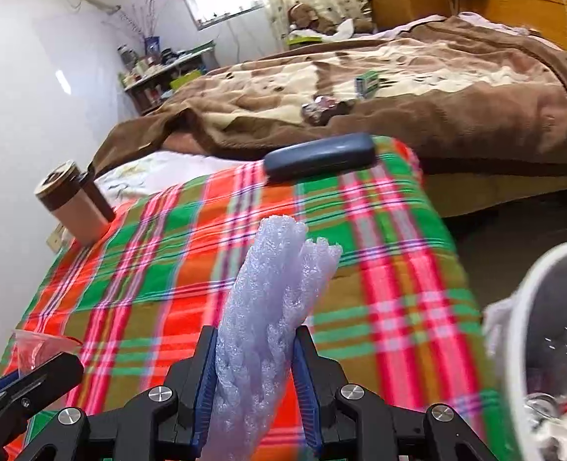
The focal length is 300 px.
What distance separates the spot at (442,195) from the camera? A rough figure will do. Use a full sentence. The spot at (442,195) is at a depth of 0.60 meters.
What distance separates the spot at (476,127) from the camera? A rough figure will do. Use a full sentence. The spot at (476,127) is at a depth of 0.51 meters.
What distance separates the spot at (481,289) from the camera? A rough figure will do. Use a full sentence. The spot at (481,289) is at a depth of 0.69 meters.
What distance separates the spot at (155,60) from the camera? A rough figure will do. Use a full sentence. The spot at (155,60) is at a depth of 2.15 meters.
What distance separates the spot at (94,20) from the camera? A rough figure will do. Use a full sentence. The spot at (94,20) is at a depth of 1.69 meters.
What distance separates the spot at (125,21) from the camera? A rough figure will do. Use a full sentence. The spot at (125,21) is at a depth of 1.92 meters.
